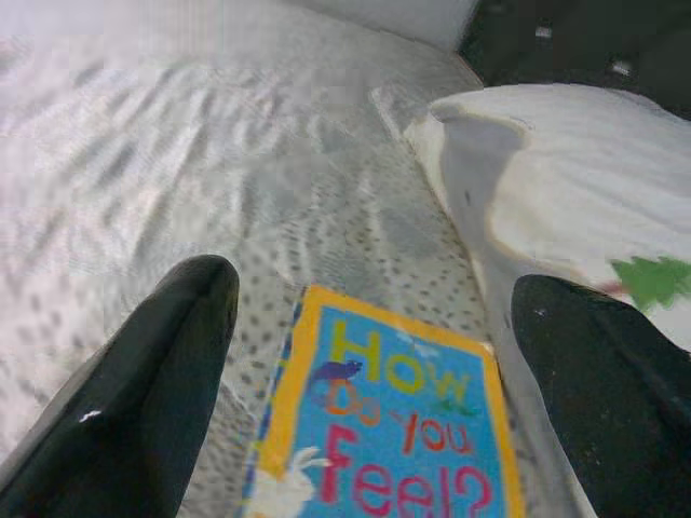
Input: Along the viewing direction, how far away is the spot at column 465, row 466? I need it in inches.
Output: 10.7 inches
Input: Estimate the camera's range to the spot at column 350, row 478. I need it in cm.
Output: 24.2 centimeters
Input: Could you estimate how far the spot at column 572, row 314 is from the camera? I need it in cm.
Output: 8.0 centimeters
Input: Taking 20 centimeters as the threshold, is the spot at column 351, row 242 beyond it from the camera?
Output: Yes
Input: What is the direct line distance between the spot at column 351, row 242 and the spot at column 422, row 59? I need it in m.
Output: 0.847 meters
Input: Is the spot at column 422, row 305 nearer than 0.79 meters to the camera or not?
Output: Yes
